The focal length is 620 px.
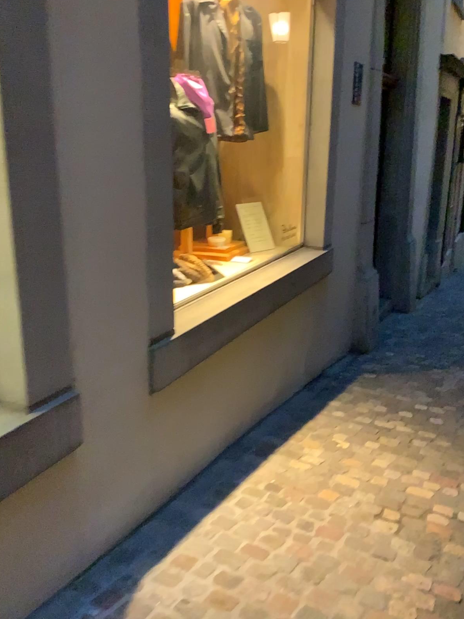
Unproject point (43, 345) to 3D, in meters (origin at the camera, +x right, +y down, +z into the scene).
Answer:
(-0.53, 0.10, 1.74)

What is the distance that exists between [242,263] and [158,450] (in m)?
1.46

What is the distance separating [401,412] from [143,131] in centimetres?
255

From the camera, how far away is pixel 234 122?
3.68 metres

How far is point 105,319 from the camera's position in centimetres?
201

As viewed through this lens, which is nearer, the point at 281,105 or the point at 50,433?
the point at 50,433

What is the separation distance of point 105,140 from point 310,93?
2.41 metres

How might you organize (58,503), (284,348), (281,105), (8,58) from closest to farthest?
(8,58), (58,503), (284,348), (281,105)

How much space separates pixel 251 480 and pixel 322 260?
6.04 feet

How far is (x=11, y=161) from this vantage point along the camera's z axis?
1592 mm

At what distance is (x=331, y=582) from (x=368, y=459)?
3.53ft

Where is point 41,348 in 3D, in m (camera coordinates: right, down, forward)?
(-0.54, 0.11, 1.73)

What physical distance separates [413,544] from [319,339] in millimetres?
2135

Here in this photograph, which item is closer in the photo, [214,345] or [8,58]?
[8,58]

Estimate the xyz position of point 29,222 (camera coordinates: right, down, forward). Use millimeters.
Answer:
(-543, -233, 1650)

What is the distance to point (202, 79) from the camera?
11.8 feet

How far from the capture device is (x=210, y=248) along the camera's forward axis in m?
3.73

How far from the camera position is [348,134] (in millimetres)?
4318

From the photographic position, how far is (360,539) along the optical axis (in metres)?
2.40

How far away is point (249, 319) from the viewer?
307cm

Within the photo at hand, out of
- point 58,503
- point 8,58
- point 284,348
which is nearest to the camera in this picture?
point 8,58

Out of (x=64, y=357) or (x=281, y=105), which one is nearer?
(x=64, y=357)

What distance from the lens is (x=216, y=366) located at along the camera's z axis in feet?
9.40
